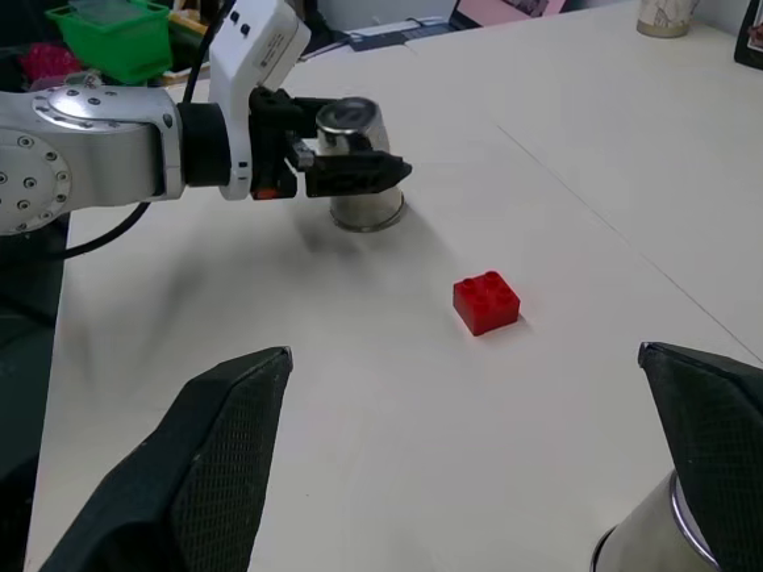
The small red block is approximately four centimetres in width.
In camera coordinates, the small red block has a depth of thirty-one centimetres.
